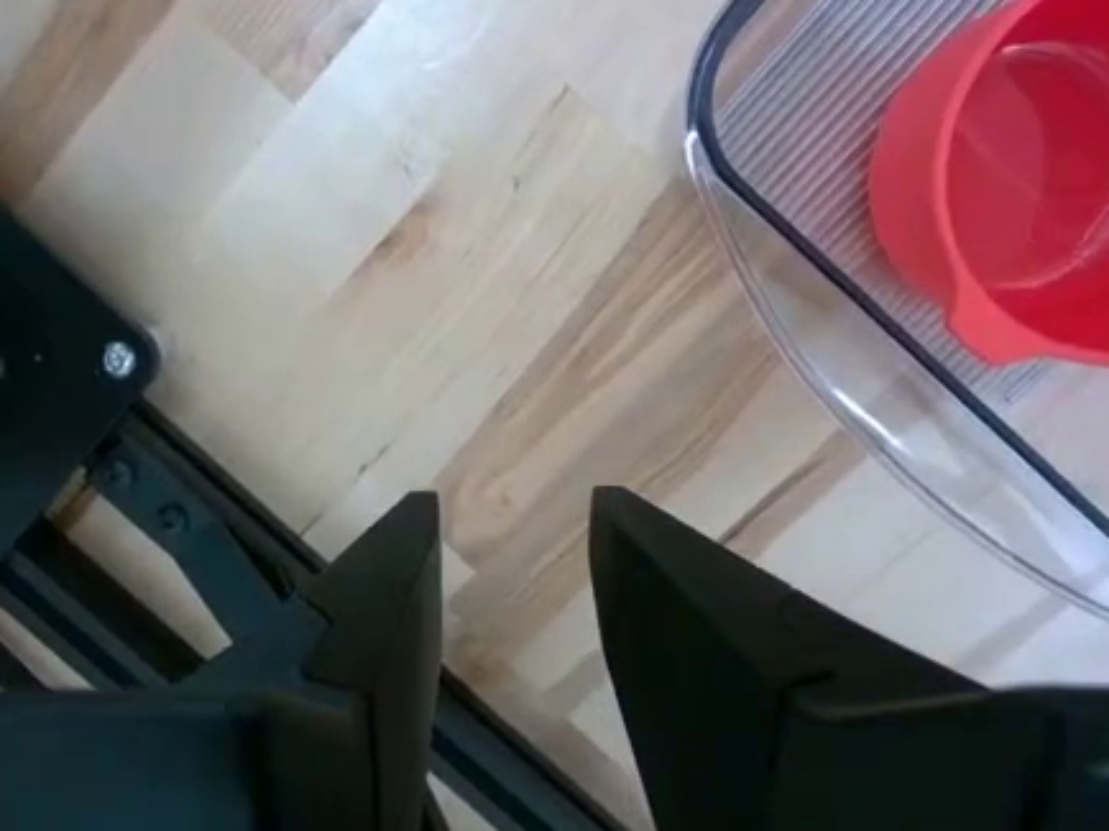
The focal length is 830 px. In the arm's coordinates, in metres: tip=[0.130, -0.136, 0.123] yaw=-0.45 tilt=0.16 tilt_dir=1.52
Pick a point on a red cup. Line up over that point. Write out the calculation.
Red cup: at (1056, 180)
Going straight down, the gripper lands at: (503, 354)
Gap right in the image ≈ 0.142 m
Gap up in the image ≈ 0.049 m
Image right, in the arm's axes = (cos(yaw), sin(yaw)) = (cos(-0.45), sin(-0.45)) = (0.900, -0.435)
Image up, in the arm's axes = (-sin(yaw), cos(yaw)) = (0.435, 0.900)
Move = gap right × image right + gap up × image up = 0.142 × (0.900, -0.435) + 0.049 × (0.435, 0.900) = (0.149, -0.018) m
Goal = tip + move = (0.130, -0.136) + (0.149, -0.018) = (0.279, -0.154) m
Length of the move = √(0.149² + (-0.018)²) = 0.150 m
Lined up before the move (within 0.02 m)? 0.150 ≥ 0.02, so no
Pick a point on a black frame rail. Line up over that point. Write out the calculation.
Black frame rail: at (244, 556)
Going straight down, the gripper lands at: (503, 354)
Gap right in the image ≈ -0.071 m
Gap up in the image ≈ -0.053 m
Image right, in the arm's axes = (cos(yaw), sin(yaw)) = (cos(-0.45), sin(-0.45)) = (0.900, -0.435)
Image up, in the arm's axes = (-sin(yaw), cos(yaw)) = (0.435, 0.900)
Move = gap right × image right + gap up × image up = -0.071 × (0.900, -0.435) + (-0.053) × (0.435, 0.900) = (-0.087, -0.017) m
Goal = tip + move = (0.130, -0.136) + (-0.087, -0.017) = (0.043, -0.153) m
Length of the move = √((-0.087)² + (-0.017)²) = 0.089 m
Lined up before the move (within 0.02 m)? 0.089 ≥ 0.02, so no
